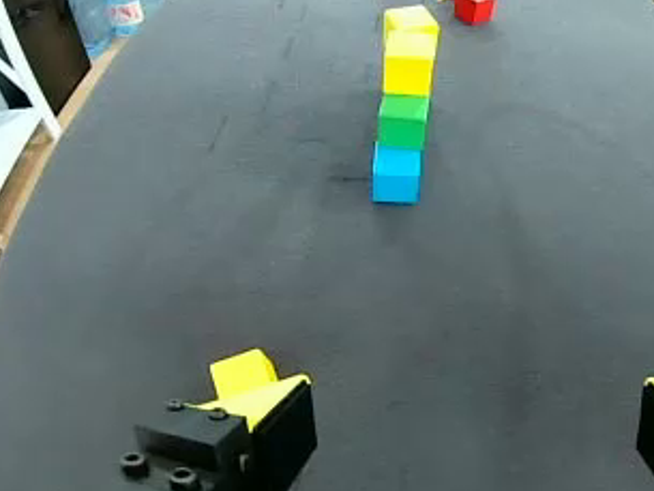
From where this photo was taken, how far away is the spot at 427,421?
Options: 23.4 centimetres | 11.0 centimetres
23.4 centimetres
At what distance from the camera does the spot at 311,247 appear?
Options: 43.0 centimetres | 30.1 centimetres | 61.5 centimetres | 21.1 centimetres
30.1 centimetres
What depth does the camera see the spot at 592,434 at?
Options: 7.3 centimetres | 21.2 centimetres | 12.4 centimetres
21.2 centimetres
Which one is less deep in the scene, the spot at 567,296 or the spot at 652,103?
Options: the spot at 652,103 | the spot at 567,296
the spot at 567,296
